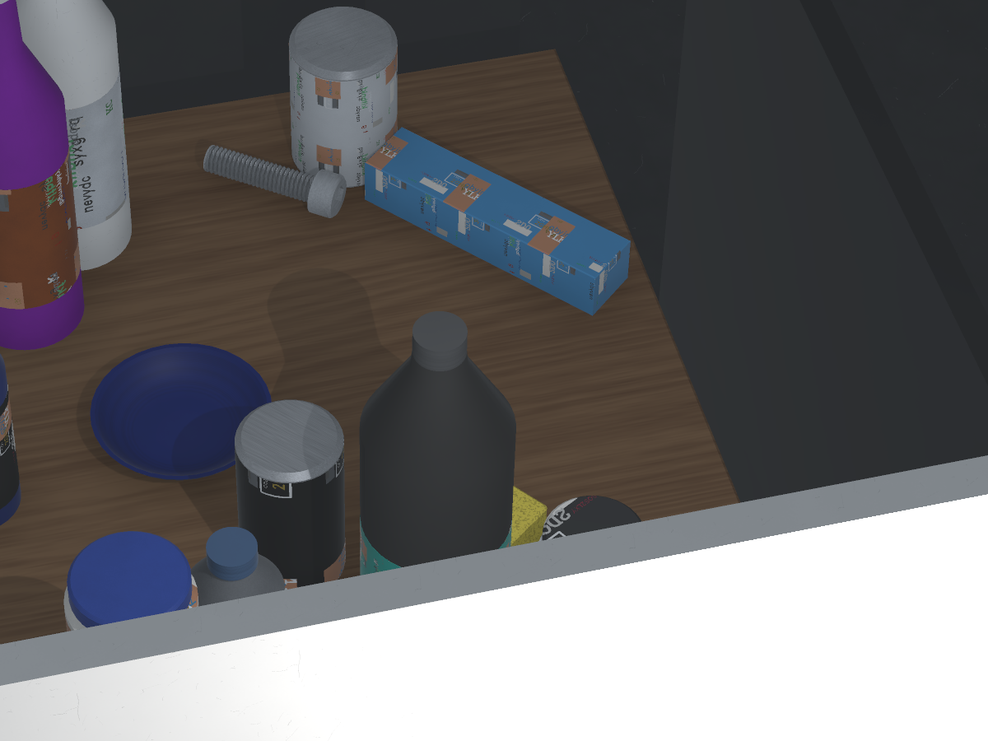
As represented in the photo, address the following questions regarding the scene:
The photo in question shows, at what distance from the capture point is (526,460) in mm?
2128

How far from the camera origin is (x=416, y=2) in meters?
2.499

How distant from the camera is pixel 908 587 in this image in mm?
1392

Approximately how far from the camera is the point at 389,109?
7.403 feet

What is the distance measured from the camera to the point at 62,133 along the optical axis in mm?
2074

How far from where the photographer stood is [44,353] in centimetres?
218.0

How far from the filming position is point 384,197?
7.441ft

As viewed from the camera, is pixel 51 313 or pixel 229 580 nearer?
pixel 229 580

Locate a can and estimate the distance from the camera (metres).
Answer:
(293, 489), 1.962 metres

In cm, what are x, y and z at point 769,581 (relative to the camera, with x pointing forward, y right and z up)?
(136.2, 11.4, -8.8)

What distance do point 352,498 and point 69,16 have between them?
35.6 cm

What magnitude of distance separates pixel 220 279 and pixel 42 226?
0.166 m

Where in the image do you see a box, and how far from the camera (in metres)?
(497,221), 2.221 metres

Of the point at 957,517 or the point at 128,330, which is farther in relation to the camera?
the point at 128,330

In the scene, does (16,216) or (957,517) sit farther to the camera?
(16,216)

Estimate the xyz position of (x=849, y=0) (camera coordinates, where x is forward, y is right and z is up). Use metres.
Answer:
(3.395, 0.368, 0.383)

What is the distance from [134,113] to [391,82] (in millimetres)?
336

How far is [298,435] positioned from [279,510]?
0.047m

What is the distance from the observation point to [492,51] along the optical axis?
255.8cm
